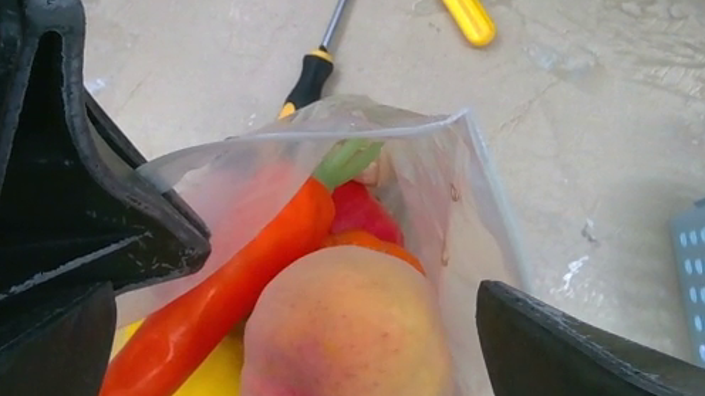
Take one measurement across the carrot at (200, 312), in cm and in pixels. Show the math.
Actual size ≈ 2.3 cm
Edge pixels: (182, 294), (224, 336)
Size in the image = √((224 - 182)² + (336 - 294)²) = 59 px
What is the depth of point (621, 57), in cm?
38.4
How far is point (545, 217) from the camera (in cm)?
37.2
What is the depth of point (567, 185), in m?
0.37
